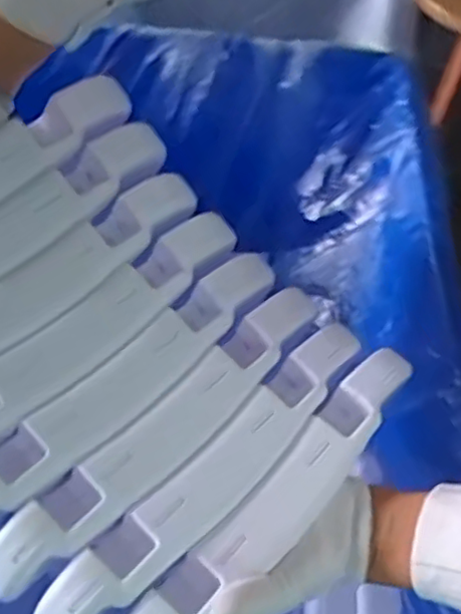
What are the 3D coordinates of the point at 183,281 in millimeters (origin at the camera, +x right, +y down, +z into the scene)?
(-30, -16, 407)

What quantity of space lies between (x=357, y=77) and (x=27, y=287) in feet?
1.654

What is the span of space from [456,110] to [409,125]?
0.724m

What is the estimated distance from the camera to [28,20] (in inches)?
14.89

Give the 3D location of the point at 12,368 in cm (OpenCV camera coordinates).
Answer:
(-12.0, 3.4, 34.6)

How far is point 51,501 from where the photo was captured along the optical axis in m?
0.352

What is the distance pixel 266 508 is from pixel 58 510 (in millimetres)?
118

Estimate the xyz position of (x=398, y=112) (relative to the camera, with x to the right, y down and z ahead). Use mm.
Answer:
(171, -197, 693)

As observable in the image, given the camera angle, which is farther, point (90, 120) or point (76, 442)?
point (90, 120)

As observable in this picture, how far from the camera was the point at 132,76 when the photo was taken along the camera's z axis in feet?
2.417

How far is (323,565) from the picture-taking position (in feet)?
1.146

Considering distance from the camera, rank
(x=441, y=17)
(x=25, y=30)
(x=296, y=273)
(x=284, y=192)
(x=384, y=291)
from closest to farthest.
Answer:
(x=25, y=30), (x=384, y=291), (x=296, y=273), (x=284, y=192), (x=441, y=17)

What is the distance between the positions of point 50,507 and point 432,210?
1.347ft

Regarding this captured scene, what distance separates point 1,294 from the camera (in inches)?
14.31

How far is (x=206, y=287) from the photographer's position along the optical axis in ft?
1.317

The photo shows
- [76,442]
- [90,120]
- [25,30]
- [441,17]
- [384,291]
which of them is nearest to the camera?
[76,442]

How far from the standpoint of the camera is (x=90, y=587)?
307mm

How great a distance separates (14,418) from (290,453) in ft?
0.513

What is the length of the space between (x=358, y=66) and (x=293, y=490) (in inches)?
21.11

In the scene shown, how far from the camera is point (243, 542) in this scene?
1.104 feet

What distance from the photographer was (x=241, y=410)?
0.374 meters

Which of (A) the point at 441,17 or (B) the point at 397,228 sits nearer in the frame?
(B) the point at 397,228

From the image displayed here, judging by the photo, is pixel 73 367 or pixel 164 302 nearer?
pixel 73 367
